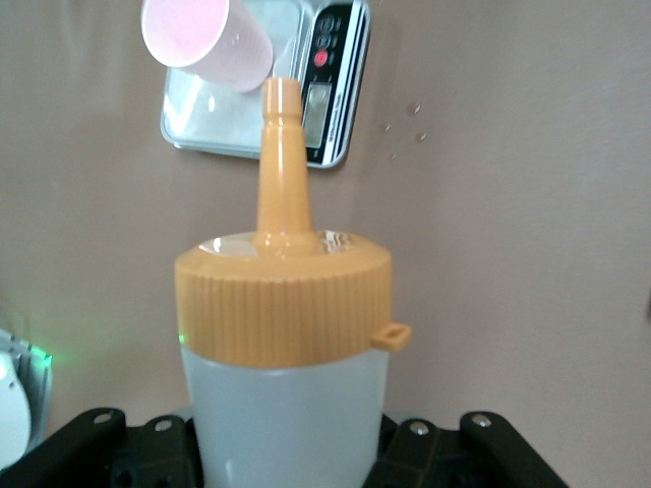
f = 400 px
Find the distance between the pink cup at pixel (204, 40) and the surface at (428, 93). Report lengths in inches. Tell me briefly. Answer: ~7 inches
Check: the pink cup at pixel (204, 40) nearer than 20 inches to camera? True or false? Answer: True.
For my depth test, please say which of the surface at (428, 93) and the whitish bottle at pixel (290, 416) is the farther object. Tell me briefly. Answer: Probably the surface at (428, 93).
Is the surface at (545, 72) or is the surface at (200, 400) the farther one from the camera? Tell me briefly. Answer: I think the surface at (545, 72).
How far is the surface at (380, 140) from the whitish bottle at pixel (290, 416)? Report lengths in inches. Tell me briefly. Answer: I get 12 inches.
How far into the scene is the surface at (380, 140), counting from the camera? Report lengths in inches. Tell me briefly. Answer: Somewhere near 14 inches.
Quick one: depth of the surface at (619, 264)? Report lengths in inches. Tell me briefly. Answer: 11 inches from the camera.
